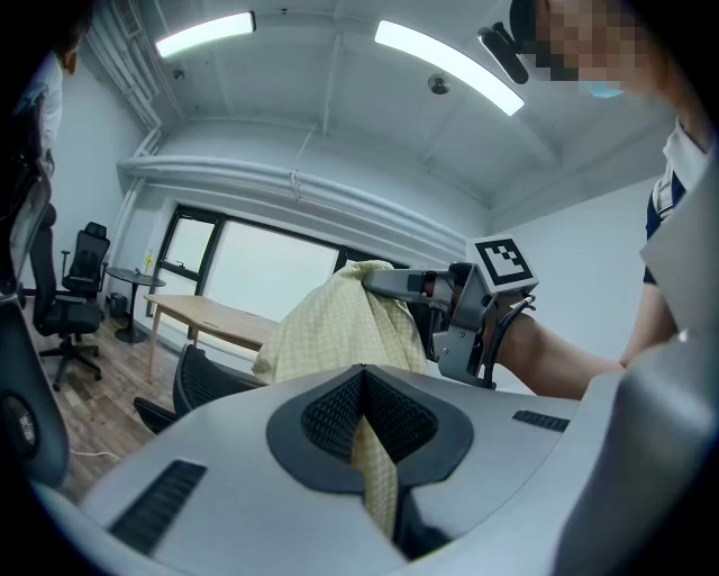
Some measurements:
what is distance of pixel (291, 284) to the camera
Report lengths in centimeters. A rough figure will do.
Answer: 213 centimeters
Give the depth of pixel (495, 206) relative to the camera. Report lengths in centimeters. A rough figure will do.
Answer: 229 centimeters
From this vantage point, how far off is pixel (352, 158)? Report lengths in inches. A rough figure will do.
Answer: 77 inches
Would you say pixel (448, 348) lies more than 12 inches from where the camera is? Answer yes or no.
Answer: no
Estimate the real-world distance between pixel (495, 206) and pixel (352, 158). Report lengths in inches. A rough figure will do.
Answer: 97 inches
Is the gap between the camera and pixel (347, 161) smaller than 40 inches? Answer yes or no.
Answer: no
